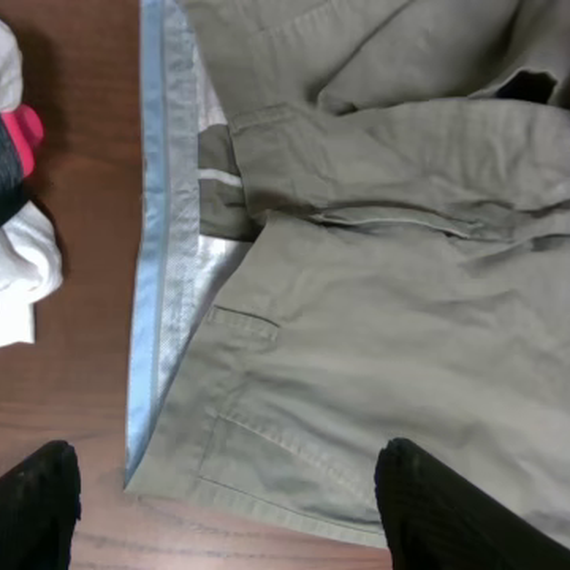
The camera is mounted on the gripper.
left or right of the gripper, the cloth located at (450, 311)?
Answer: Right
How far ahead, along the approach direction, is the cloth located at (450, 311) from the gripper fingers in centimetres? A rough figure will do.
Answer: About 27 cm
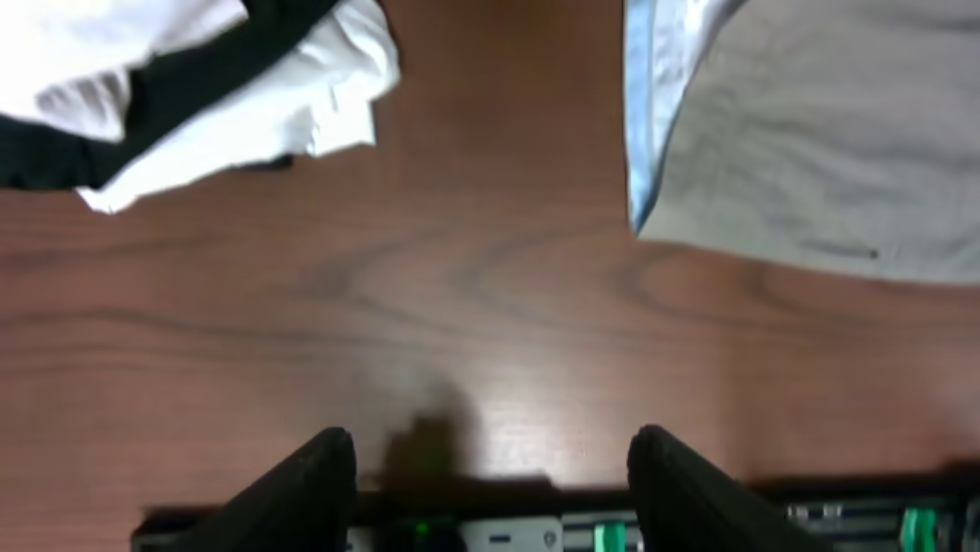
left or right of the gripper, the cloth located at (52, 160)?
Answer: Left
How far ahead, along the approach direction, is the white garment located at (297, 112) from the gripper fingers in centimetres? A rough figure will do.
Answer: About 23 cm
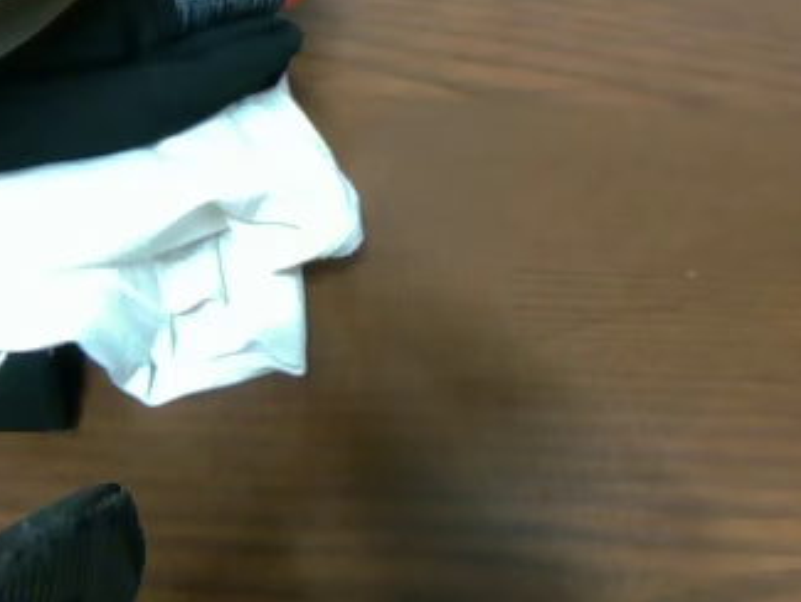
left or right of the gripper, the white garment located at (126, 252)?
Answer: Left
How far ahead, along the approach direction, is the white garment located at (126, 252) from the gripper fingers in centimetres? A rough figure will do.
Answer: About 10 cm
